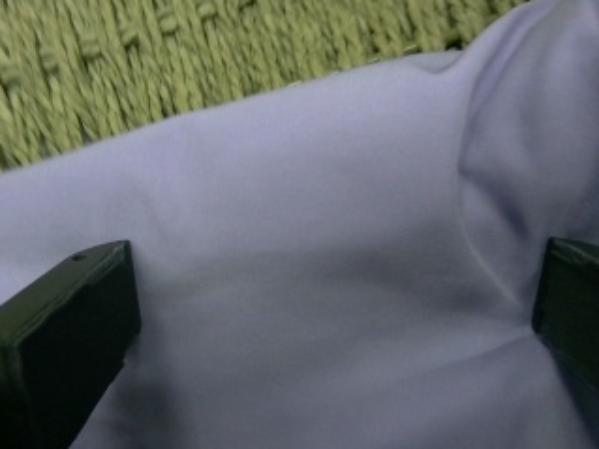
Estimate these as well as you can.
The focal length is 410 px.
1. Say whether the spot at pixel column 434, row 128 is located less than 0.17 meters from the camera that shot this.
Yes.
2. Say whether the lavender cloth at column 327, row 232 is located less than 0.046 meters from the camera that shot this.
No.
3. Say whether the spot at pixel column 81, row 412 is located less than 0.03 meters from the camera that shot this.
No.
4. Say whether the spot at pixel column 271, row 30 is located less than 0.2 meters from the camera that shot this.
Yes.
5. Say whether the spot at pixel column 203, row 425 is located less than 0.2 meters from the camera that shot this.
Yes.
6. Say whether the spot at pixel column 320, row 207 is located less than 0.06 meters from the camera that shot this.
No.
